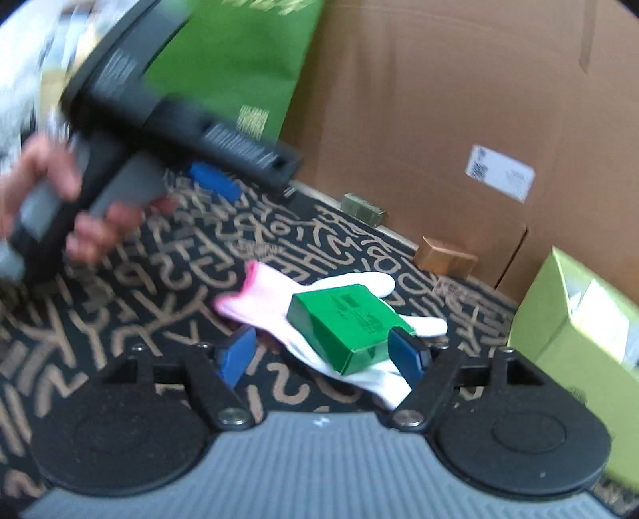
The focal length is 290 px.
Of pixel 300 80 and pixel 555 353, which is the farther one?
pixel 300 80

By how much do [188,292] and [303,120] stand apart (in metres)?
0.34

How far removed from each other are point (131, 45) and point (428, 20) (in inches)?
13.73

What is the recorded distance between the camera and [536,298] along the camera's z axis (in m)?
0.22

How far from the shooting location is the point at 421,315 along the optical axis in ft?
0.81

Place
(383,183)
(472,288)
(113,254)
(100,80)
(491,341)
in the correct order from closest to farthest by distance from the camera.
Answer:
(100,80) < (113,254) < (491,341) < (472,288) < (383,183)

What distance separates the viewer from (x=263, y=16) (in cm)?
29.5

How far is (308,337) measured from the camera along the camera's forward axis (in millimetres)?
169

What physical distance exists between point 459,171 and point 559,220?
0.14 meters

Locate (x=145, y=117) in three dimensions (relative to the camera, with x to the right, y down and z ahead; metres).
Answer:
(-0.085, -0.068, 0.114)

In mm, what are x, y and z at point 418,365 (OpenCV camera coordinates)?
(33, 37, 93)

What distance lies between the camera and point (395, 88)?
33.1 cm

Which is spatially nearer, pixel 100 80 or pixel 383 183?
pixel 100 80

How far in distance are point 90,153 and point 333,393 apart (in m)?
0.19

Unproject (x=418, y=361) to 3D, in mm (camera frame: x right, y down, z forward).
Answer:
(34, 35, 94)

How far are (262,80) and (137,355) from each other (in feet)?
1.29

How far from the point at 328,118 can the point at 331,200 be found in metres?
0.12

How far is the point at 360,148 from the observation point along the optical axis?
1.284 feet

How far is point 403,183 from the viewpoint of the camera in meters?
0.37

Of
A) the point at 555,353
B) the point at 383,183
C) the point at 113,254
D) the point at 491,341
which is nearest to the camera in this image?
the point at 555,353

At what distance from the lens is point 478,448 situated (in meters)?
0.04

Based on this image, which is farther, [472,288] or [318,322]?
[472,288]

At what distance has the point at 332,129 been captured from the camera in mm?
408
